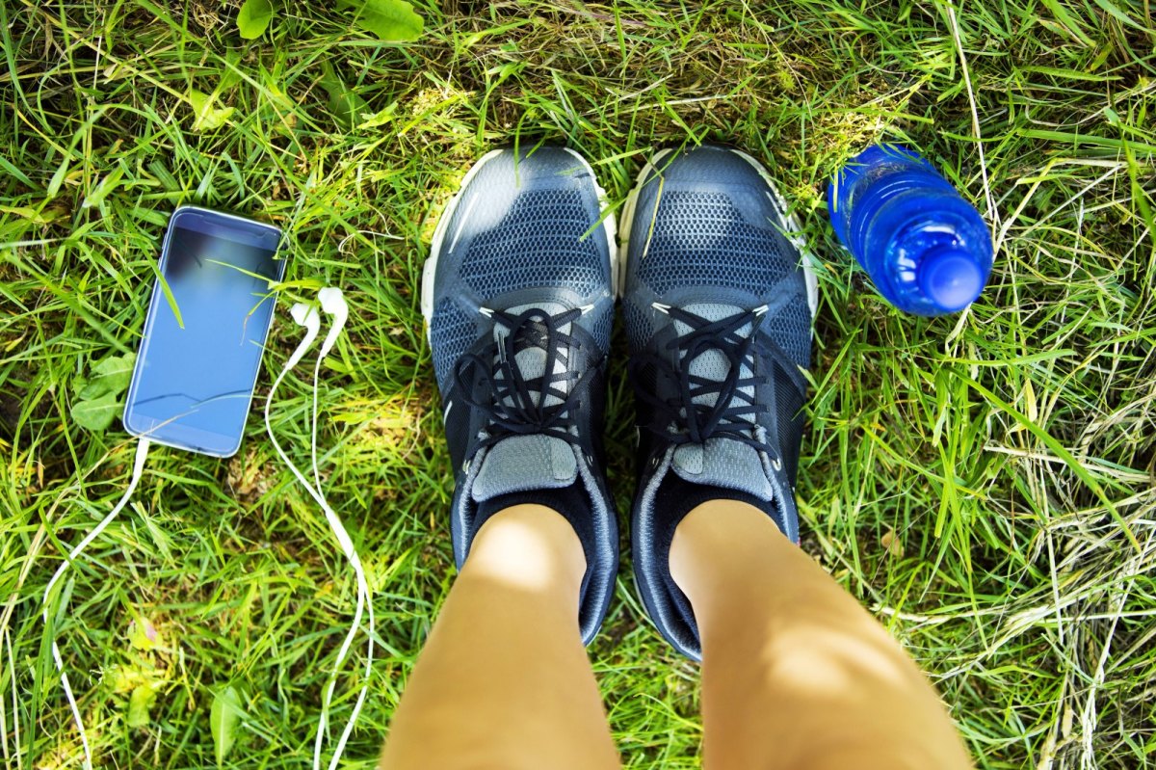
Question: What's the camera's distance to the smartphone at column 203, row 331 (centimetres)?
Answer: 59.1 cm from the camera.

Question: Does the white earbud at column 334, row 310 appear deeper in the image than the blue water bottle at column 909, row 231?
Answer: Yep.

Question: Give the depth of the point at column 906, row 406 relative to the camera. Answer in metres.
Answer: Looks like 0.580 m.

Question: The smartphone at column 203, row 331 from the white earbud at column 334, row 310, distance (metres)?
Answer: roughly 0.080 m

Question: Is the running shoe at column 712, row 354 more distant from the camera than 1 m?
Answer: Nope.

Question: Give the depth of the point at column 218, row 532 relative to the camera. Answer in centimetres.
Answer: Around 60.4 cm.

